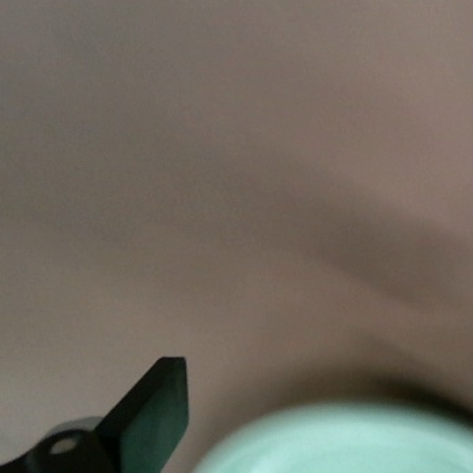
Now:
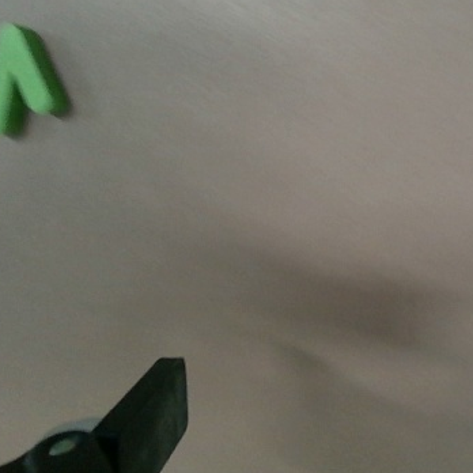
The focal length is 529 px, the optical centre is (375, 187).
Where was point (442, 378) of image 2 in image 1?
[135, 158]
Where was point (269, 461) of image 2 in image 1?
[17, 229]
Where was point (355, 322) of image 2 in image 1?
[65, 107]
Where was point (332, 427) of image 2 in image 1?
[59, 200]
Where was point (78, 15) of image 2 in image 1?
out of view
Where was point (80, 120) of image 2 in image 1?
out of view
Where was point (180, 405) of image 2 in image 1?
on the gripper
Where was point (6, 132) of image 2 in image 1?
out of view
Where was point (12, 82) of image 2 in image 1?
out of view
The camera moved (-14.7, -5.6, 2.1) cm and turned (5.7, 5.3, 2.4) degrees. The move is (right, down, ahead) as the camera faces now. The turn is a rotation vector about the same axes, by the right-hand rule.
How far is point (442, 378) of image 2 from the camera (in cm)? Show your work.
Match in image 1: (135, 158)
Lens distortion: small
Corrected for the turn = (135, 158) rotated by (-5.7, -5.3, -2.4) degrees = (73, 222)
Disparity in x = 73 − 442 = -369 px
Pixels from centre = 73 − 375 = -302 px
Depth = (focal length × move right − pixels from centre × move ahead) / disparity = (529 × (-14.7) − (-302) × 2.1) / (-369) = (-7776.3 − (-634.2)) / (-369) = -7142.1 / (-369) = 19.4 cm
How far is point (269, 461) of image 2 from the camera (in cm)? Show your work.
Match in image 1: (17, 229)
Lens distortion: small
Corrected for the turn = (17, 229) rotated by (-5.7, -5.3, -2.4) degrees = (-62, 305)
Disparity in x = -62 − 269 = -331 px
Pixels from centre = -62 − 375 = -437 px
Depth = (focal length × move right − pixels from centre × move ahead) / disparity = (529 × (-14.7) − (-437) × 2.1) / (-331) = (-7776.3 − (-917.7)) / (-331) = -6858.6 / (-331) = 20.7 cm
